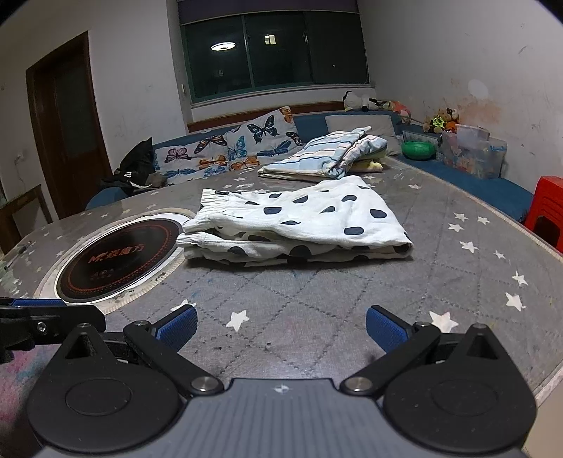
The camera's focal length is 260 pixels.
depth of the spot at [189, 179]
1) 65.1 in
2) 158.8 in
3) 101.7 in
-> 1
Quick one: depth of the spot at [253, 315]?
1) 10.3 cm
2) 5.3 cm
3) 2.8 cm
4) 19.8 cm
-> 4
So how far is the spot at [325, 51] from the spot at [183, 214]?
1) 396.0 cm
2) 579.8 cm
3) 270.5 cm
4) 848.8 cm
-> 3
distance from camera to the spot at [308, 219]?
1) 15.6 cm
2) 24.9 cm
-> 2
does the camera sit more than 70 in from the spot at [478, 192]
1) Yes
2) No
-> 2
